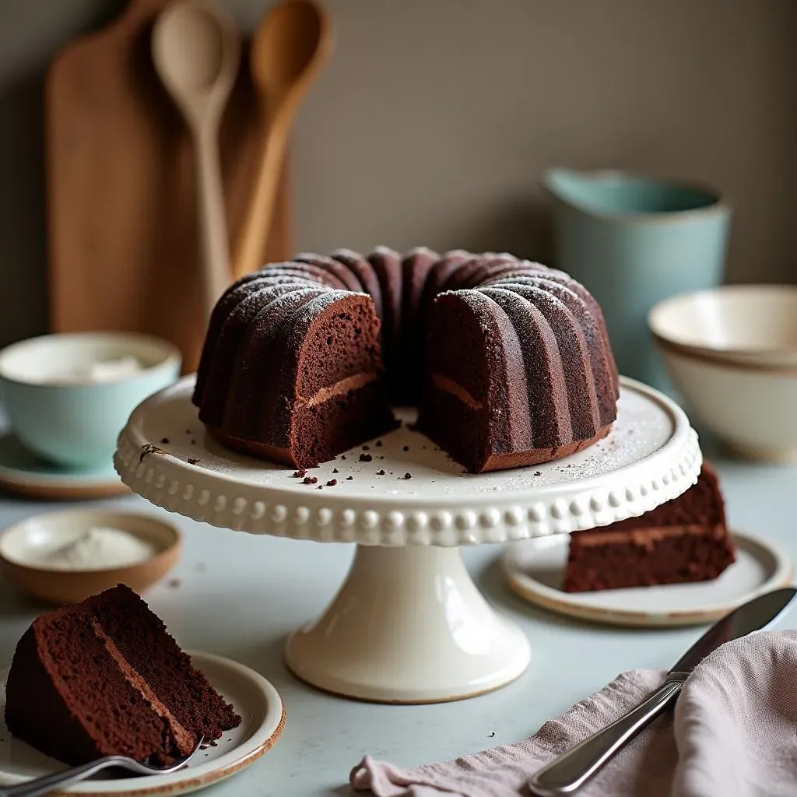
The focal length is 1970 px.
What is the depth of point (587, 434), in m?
0.962
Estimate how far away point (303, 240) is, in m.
1.498
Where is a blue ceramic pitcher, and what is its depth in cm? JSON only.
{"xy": [637, 250], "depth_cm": 137.9}
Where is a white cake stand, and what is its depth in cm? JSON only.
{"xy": [409, 532], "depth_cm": 88.6}
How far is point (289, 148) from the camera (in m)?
1.458
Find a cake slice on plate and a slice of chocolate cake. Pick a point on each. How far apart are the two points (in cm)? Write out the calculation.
Cake slice on plate: at (656, 544), depth ≈ 109.5 cm
Slice of chocolate cake: at (109, 685), depth ≈ 91.1 cm
Difference across the image ≈ 28.2 cm
Depth difference = 109.5 - 91.1 = 18.4 cm
Total distance = sqrt(difference across the image^2 + depth difference^2) = sqrt(28.2^2 + 18.4^2) = 33.7 cm
